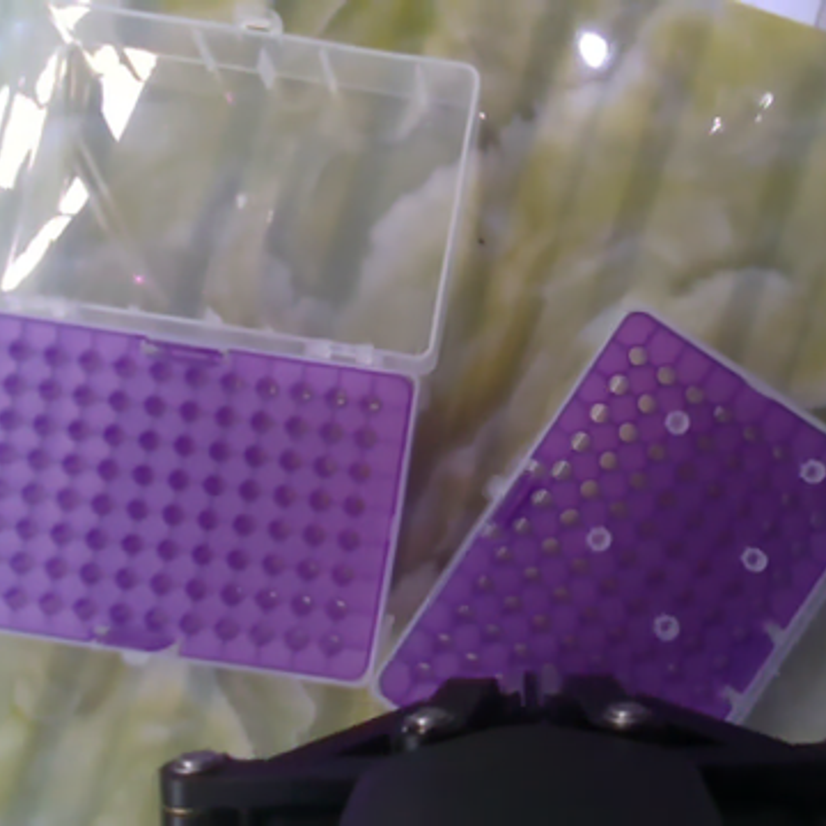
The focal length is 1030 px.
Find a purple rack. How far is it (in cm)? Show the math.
Pixel: (159, 505)
Edge pixels: (135, 651), (183, 345)
Size in pixels = √((183 − 135)² + (651 − 345)²) = 310 px
Physical size ≈ 7.8 cm
Depth = focal length × physical size / size in pixels = 1030 × 7.8 / 310 = 25.9 cm
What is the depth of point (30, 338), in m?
0.26
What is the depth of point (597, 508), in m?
0.27
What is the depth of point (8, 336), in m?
0.26
